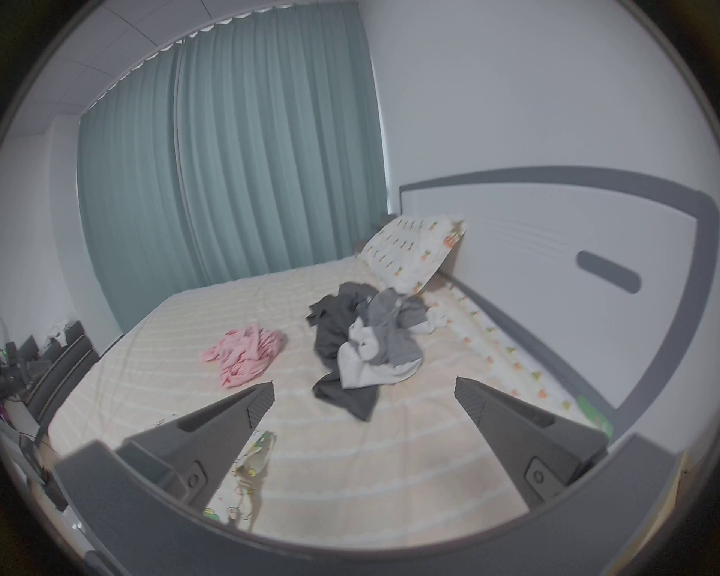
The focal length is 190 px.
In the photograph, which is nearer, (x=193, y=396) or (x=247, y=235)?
(x=193, y=396)

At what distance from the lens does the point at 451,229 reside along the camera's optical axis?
699mm

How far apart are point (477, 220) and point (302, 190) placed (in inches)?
50.96

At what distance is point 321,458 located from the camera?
0.913 feet

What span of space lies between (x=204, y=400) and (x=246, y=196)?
1440 mm

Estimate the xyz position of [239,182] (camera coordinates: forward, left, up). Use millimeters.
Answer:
(1256, 947, 828)

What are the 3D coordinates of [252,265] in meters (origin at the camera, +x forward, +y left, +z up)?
(1.542, 0.929, 0.192)

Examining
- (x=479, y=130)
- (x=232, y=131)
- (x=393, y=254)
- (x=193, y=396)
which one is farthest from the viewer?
(x=232, y=131)

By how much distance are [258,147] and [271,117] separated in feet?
0.899

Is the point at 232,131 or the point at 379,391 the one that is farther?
the point at 232,131

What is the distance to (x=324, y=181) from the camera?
4.619 feet

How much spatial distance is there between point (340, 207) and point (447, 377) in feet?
4.948

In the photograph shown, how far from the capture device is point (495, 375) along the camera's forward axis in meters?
0.377

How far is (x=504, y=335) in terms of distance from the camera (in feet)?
1.611

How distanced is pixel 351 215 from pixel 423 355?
4.687 feet

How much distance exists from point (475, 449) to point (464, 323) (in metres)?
0.395

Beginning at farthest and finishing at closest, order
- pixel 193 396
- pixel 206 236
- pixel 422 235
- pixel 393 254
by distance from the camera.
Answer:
1. pixel 206 236
2. pixel 393 254
3. pixel 422 235
4. pixel 193 396

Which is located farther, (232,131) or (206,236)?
(206,236)

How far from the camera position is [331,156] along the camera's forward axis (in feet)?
4.485

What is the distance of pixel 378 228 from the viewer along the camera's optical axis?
1588 mm

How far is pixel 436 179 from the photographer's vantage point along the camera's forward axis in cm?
80.8

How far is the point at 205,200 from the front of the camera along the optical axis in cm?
122.4

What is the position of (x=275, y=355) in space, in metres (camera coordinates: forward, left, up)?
(0.548, 0.257, -0.206)
